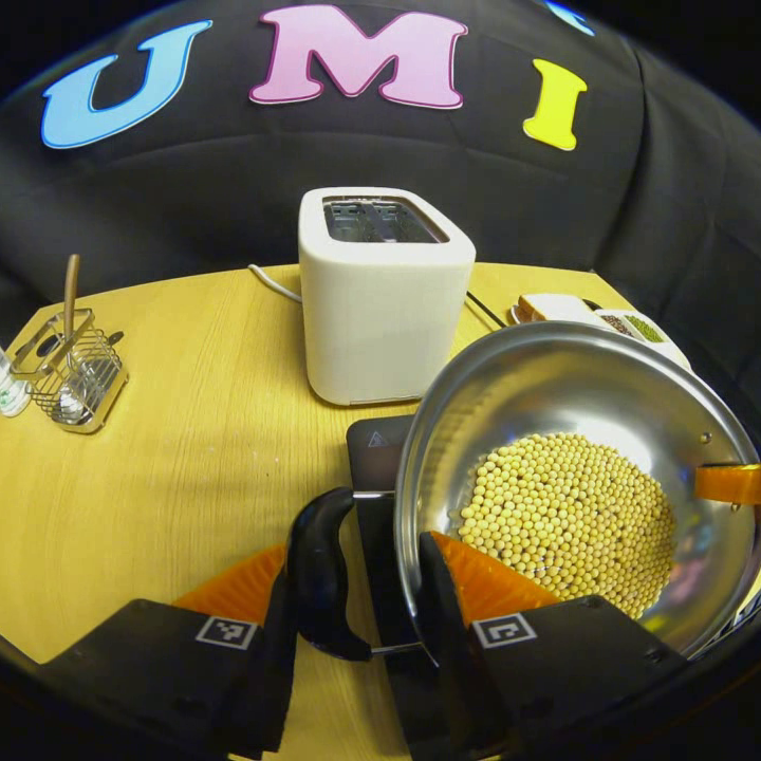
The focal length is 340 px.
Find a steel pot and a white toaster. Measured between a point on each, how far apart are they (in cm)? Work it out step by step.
Steel pot: pixel (556, 381), depth ≈ 20.5 cm
White toaster: pixel (382, 301), depth ≈ 21.6 cm
Offset in the image plane ≈ 13.3 cm
Depth offset = 21.6 - 20.5 = 1.1 cm
Distance = √(offset in the image plane² + depth offset²) = √(13.3² + 1.1²) = 13.3 cm
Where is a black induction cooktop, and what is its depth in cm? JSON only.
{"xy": [374, 449], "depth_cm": 21.6}
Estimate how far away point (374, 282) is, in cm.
20.3
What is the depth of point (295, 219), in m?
0.539
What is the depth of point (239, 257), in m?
0.574
